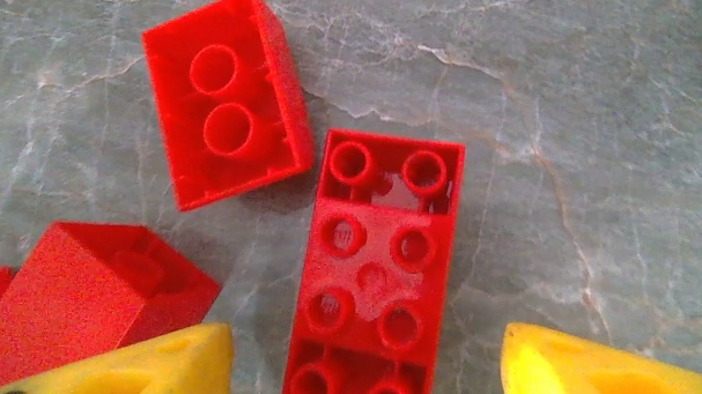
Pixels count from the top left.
Input: Along the tool's pointing axis, how far past the tip is the red two-stud brick at column 98, row 288?
Output: About 7 mm along the axis.
Input: How far forward, along the gripper's axis, is the long red lego at column 374, row 283 from the tips of the jaws?
Output: That'd be 8 mm.
Input: How much up-down offset separates the red two-stud brick at column 98, row 288 from the TCP's approach line in the tool frame?
Output: Jog 9 mm up.
